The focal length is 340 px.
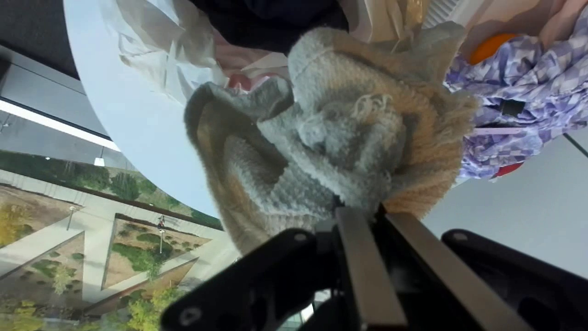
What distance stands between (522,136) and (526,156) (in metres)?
0.05

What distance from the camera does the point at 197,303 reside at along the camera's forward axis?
8.2 cm

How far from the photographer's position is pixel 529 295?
0.298 ft

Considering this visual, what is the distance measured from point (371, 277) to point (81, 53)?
0.55 m

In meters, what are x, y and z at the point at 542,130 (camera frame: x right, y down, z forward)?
(0.332, -0.050, 0.454)

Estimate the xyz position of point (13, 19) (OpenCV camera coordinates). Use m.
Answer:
(-0.928, -0.487, 1.110)

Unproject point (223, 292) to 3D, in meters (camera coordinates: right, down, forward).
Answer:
(-0.018, 0.032, 0.086)

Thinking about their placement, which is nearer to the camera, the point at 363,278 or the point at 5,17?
the point at 363,278

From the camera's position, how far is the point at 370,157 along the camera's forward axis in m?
0.13

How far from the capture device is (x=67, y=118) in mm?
1432

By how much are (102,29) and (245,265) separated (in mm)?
493

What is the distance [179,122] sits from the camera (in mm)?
603

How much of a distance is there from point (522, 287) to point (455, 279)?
24 mm

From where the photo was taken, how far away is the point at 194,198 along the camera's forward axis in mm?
783

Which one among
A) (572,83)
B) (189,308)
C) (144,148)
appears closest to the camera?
(189,308)

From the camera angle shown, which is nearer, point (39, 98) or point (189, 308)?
point (189, 308)

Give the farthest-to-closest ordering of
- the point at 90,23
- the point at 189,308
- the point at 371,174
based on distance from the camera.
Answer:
the point at 90,23 → the point at 371,174 → the point at 189,308

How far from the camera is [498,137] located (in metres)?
0.48

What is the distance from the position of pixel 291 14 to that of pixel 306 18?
0.060 feet

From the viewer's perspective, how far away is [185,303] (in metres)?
0.08

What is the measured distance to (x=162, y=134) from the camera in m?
0.62

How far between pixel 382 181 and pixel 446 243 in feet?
0.11

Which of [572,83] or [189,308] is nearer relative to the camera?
[189,308]
